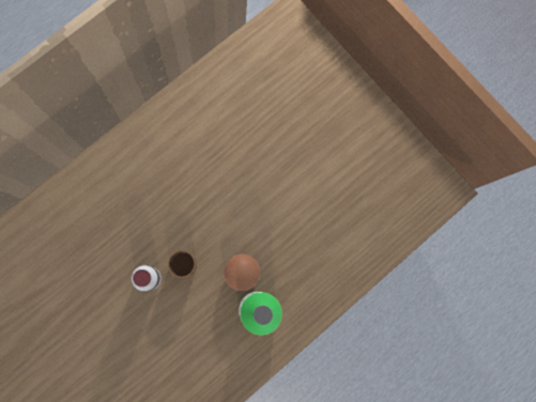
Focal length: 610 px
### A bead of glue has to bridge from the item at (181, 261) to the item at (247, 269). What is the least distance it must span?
about 5.2 centimetres

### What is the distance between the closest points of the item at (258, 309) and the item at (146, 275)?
about 15.3 centimetres

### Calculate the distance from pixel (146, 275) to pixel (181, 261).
about 11.8 centimetres

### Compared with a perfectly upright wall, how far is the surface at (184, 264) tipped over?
about 90 degrees

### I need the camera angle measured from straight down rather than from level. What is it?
about 9 degrees

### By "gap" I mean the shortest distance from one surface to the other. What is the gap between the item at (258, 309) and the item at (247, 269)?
about 0.7 centimetres

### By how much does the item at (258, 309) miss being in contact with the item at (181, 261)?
about 10.2 centimetres

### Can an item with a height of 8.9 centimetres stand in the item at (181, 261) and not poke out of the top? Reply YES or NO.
NO

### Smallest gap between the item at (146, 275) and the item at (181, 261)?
about 2.2 centimetres

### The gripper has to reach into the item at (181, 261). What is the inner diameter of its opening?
about 4.5 centimetres

